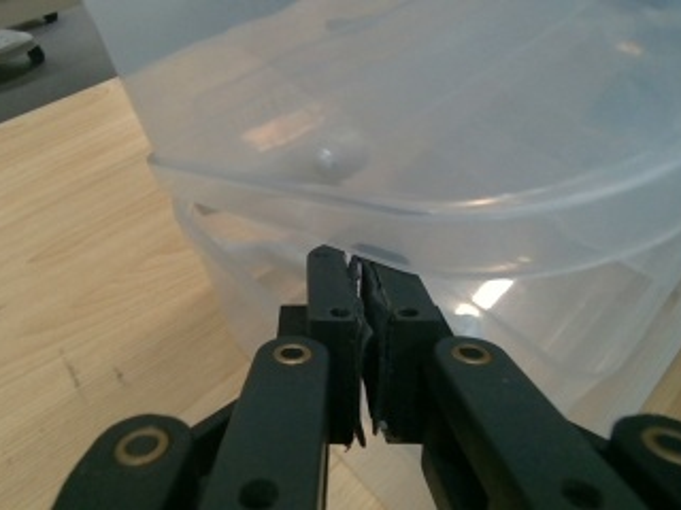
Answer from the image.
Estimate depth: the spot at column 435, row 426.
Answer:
3.0 inches.
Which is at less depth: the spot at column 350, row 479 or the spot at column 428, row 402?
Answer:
The spot at column 428, row 402.
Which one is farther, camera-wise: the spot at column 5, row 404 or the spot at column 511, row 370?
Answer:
The spot at column 5, row 404.
